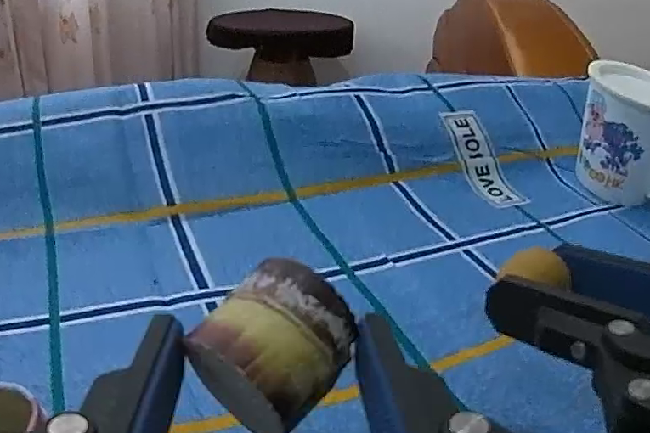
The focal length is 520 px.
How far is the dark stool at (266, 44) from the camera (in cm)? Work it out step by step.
True size ≈ 57.5 cm
Edge pixels: (208, 40), (351, 51)
Size in the image = sqrt((351 - 208)^2 + (51 - 40)^2) = 143 px
Distance from the camera = focal length * true size / size in the image = 520 * 57.5 / 143 = 209.1 cm
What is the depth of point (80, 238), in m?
0.29
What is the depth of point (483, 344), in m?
0.23
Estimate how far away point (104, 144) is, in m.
0.33
